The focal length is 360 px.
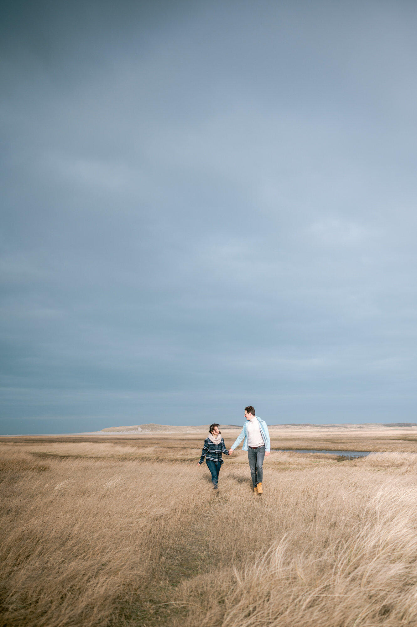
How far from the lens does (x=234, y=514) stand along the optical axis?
28.6 feet

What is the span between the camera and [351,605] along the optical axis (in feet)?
13.0

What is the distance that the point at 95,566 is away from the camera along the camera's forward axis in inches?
209

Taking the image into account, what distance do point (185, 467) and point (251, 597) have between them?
15.0m

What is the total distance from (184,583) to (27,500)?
688 centimetres

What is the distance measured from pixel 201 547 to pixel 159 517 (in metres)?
2.12

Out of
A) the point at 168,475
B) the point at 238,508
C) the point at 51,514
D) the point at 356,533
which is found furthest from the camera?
the point at 168,475

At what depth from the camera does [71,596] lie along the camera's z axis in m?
4.50

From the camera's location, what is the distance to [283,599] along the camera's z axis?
4047mm

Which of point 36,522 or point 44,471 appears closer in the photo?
point 36,522

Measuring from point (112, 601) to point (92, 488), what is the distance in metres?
7.90

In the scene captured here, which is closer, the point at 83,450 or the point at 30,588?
the point at 30,588

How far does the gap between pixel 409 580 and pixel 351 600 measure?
1267mm

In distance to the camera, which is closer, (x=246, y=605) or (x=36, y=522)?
(x=246, y=605)

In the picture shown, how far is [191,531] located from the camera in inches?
310

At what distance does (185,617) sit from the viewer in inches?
162

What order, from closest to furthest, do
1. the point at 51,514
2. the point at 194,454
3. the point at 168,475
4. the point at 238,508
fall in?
the point at 51,514, the point at 238,508, the point at 168,475, the point at 194,454

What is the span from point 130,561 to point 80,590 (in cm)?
91

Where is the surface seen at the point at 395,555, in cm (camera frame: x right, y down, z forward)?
(281, 364, 537)

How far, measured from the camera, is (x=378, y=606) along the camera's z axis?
3.93 m

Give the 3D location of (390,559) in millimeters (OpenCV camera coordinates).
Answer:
(2651, 3575, 5199)

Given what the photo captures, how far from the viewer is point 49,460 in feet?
78.9

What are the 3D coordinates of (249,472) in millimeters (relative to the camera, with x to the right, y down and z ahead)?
(2102, 8143, 18281)
